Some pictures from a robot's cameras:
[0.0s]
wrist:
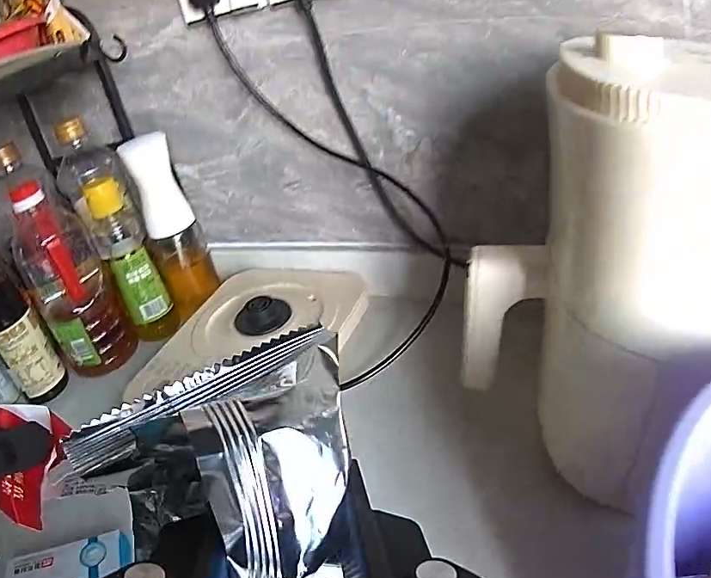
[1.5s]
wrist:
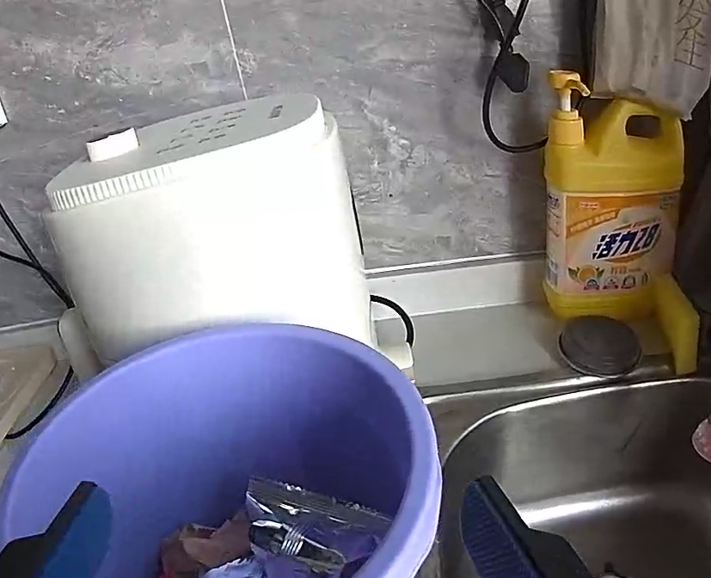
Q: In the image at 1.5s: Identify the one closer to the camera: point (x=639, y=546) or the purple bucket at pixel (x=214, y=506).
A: The purple bucket at pixel (x=214, y=506)
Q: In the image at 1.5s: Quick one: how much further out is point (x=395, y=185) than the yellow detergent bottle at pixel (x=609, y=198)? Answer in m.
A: 0.082 metres
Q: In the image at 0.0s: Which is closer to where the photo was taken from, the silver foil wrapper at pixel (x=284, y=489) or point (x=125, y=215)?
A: The silver foil wrapper at pixel (x=284, y=489)
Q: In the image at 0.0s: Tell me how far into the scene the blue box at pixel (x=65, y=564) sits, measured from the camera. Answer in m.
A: 0.293 metres
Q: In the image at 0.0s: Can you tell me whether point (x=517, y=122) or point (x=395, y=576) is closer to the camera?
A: Point (x=395, y=576)
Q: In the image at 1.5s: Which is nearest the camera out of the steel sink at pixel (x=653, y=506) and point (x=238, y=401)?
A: Point (x=238, y=401)
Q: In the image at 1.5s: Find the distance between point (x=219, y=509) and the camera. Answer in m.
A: 0.315 metres
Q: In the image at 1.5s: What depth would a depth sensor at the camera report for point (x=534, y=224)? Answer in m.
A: 0.535 metres
